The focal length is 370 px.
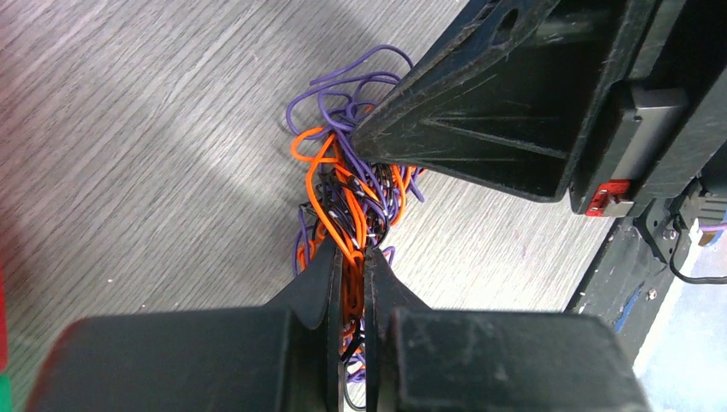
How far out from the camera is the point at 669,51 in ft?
0.291

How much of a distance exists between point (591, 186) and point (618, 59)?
4.0cm

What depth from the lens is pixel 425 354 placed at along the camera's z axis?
0.036 metres

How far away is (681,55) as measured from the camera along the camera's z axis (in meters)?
0.088

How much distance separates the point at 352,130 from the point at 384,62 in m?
0.055

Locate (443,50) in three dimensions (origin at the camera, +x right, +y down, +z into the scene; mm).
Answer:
(25, -49, 116)

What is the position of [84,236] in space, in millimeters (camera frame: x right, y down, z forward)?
(-104, 11, 137)

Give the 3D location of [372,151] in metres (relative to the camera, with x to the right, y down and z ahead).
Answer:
(0.004, -0.022, 0.149)

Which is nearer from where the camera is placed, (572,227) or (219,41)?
(219,41)

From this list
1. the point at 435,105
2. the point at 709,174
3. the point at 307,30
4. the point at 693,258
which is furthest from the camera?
the point at 693,258

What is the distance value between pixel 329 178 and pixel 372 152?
0.80 inches

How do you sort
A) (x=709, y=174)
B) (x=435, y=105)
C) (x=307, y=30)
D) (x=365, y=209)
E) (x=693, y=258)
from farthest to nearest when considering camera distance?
(x=693, y=258), (x=709, y=174), (x=307, y=30), (x=365, y=209), (x=435, y=105)

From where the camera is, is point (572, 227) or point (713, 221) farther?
point (713, 221)

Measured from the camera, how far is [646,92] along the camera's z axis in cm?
8.8

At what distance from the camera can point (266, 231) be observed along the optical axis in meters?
0.168

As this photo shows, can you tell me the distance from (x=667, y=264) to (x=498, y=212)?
22.2 cm

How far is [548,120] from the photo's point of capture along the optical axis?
0.387 ft

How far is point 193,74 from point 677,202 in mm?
387

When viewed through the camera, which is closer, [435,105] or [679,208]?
[435,105]

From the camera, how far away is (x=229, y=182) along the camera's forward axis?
159mm

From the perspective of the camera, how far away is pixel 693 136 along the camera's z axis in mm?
87

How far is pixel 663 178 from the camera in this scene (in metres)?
0.100

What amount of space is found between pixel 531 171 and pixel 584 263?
19.6 centimetres
